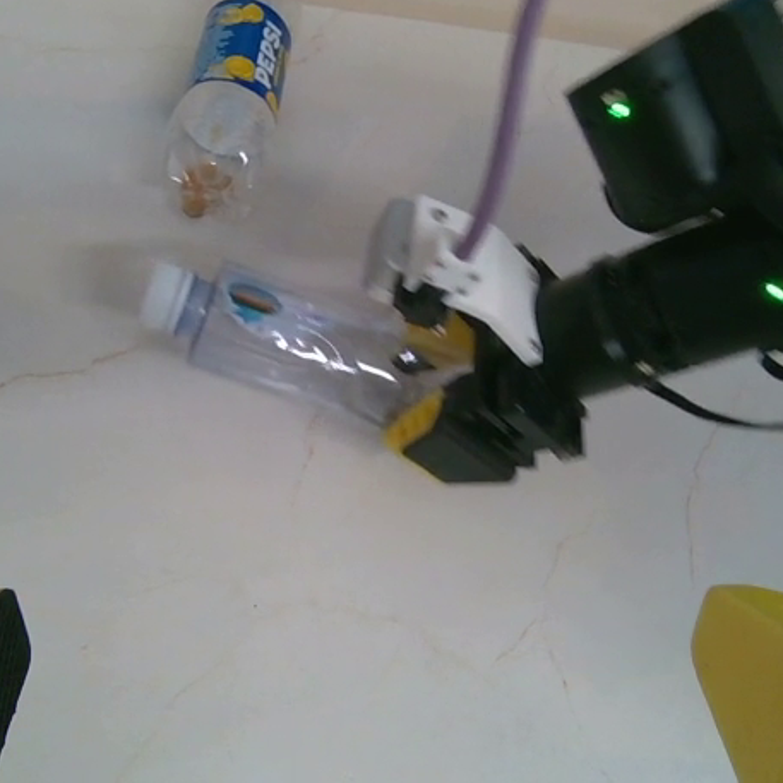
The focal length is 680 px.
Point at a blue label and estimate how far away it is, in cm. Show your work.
Pixel: (245, 47)
Edges: (202, 40), (287, 62)
Size in the image = √((287 - 202)² + (62 - 40)²) = 88 px
Actual size ≈ 5.2 cm
Depth = focal length × actual size / size in the image = 680 × 5.2 / 88 = 40.2 cm
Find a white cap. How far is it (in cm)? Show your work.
Pixel: (168, 286)
Edges: (155, 329), (176, 265)
Size in the image = √((176 - 155)² + (329 - 265)²) = 67 px
Actual size ≈ 3.4 cm
Depth = focal length × actual size / size in the image = 680 × 3.4 / 67 = 34.5 cm
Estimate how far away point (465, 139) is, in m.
0.528
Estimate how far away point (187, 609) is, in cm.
31.2
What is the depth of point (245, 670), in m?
0.310
